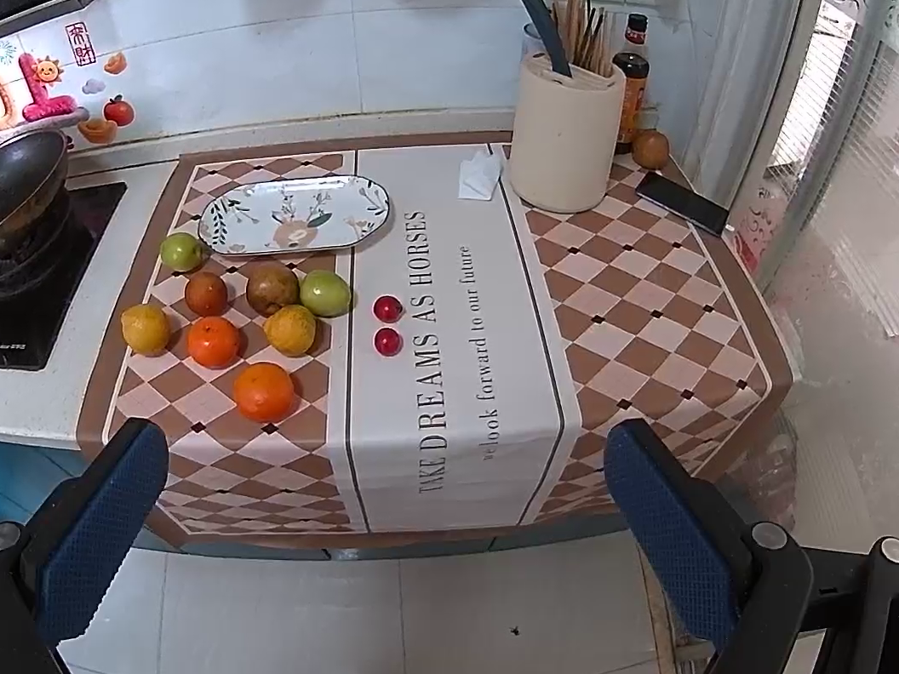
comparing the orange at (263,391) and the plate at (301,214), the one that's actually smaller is the orange.
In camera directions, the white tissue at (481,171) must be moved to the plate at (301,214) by 27.0 cm to the left, 6.9 cm down and 2.2 cm back.
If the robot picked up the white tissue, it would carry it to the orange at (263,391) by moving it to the left in the frame.
